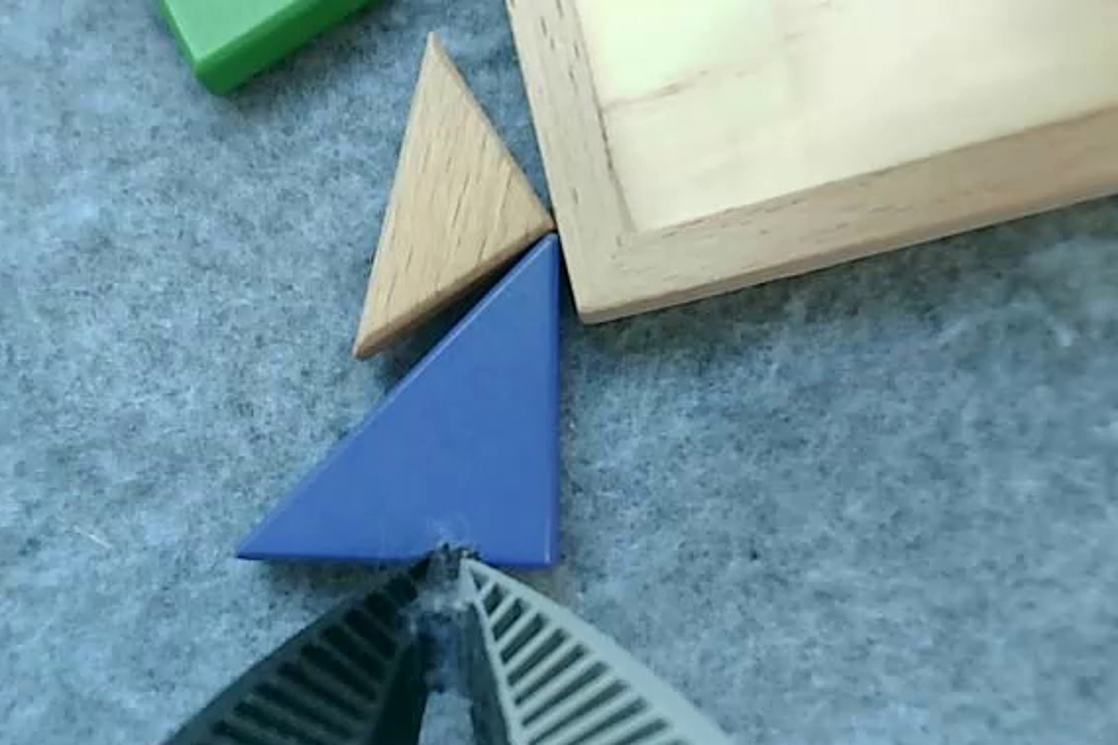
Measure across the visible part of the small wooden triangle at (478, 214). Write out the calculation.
Physical size: about 2.3 cm
Endpoints: (389, 193), (548, 231)
Size in pixels = sqrt((548 - 389)^2 + (231 - 193)^2) = 163 px
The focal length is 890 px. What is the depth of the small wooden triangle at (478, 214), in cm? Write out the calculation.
Depth = focal length * physical size / size in pixels = 890 * 2.3 / 163 = 12.6 cm
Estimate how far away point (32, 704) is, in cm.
13.9
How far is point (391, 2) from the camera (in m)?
0.136
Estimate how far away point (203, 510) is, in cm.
13.7
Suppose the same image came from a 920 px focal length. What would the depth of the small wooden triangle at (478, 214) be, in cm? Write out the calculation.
Depth = focal length * physical size / size in pixels = 920 * 2.3 / 163 = 13.0 cm
